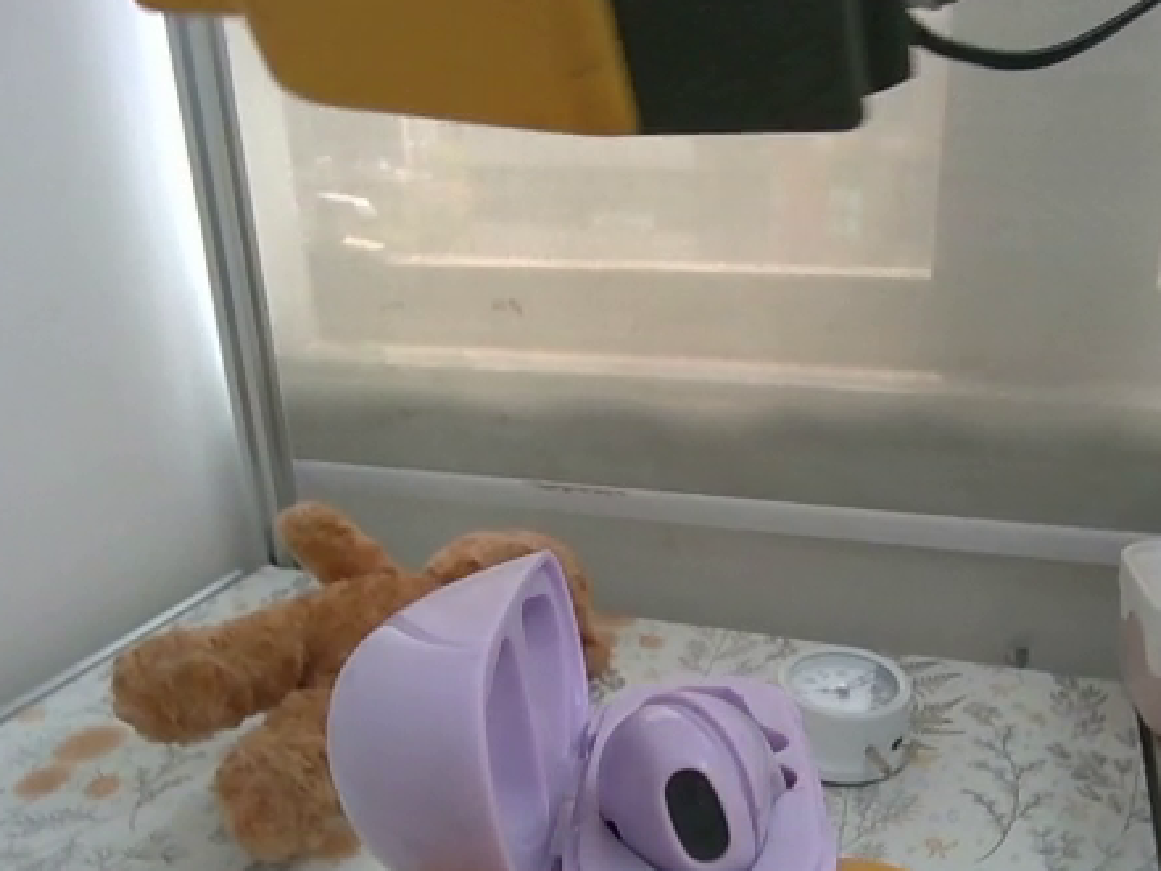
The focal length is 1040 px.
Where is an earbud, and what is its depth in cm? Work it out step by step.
Location: (690, 779)
Edge pixels: (627, 719), (759, 852)
Apparent size = sqrt((759 - 627)**2 + (852 - 719)**2) = 187 px
Real size ~ 1.3 cm
Distance = focal length * real size / apparent size = 1040 * 1.3 / 187 = 7.2 cm
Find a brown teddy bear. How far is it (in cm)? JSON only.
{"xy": [191, 682], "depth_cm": 54.0}
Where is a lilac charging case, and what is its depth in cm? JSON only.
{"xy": [463, 727], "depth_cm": 7.0}
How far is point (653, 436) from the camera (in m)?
0.874
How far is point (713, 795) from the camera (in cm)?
7.1
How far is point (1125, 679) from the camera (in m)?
0.669
